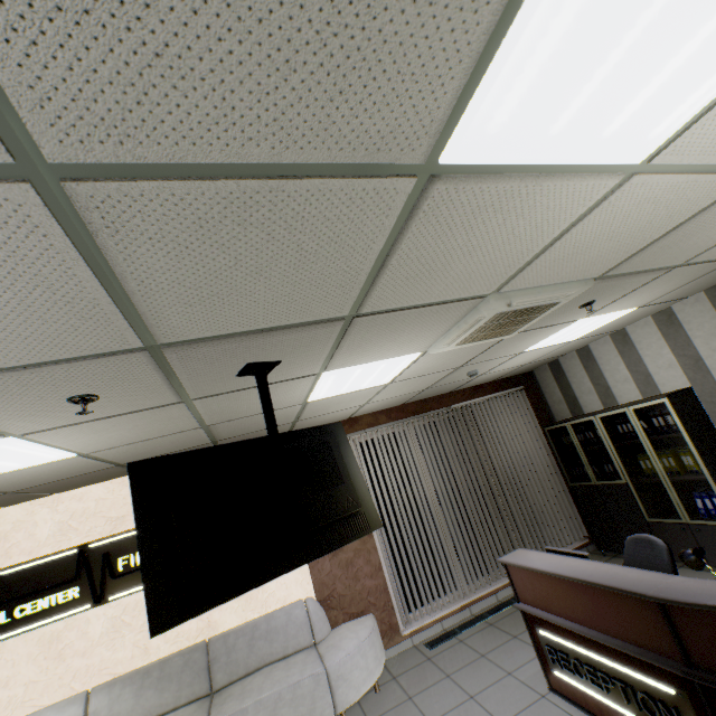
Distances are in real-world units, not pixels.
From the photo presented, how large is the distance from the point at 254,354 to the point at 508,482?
18.3 ft

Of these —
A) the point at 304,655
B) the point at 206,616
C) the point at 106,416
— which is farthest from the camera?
the point at 206,616

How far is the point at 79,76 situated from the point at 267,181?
425mm

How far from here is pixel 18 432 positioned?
2.19 metres

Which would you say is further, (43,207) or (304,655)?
(304,655)

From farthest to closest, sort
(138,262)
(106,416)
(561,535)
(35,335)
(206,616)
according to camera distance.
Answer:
(561,535) → (206,616) → (106,416) → (35,335) → (138,262)

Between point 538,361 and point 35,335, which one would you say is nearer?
point 35,335

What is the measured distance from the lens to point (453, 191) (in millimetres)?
1262

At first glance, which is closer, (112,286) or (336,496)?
(112,286)

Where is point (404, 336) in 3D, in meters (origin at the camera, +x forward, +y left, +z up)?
(2.65, -0.34, 0.16)

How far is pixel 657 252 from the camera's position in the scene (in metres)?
2.55

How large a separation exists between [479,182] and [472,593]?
610 centimetres

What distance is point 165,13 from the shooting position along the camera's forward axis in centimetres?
60

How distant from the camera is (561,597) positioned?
311cm

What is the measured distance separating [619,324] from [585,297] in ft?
8.59

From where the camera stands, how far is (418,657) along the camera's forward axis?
4680 mm

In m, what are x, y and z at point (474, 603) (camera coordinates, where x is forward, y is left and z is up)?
(5.43, -1.77, -3.73)

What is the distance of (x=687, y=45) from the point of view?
3.19 feet

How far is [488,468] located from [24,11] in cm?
701

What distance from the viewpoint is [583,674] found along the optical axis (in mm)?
3016

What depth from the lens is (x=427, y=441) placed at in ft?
19.8

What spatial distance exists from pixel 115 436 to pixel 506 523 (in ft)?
18.8

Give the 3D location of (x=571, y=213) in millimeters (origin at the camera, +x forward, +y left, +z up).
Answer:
(1651, -983, 668)
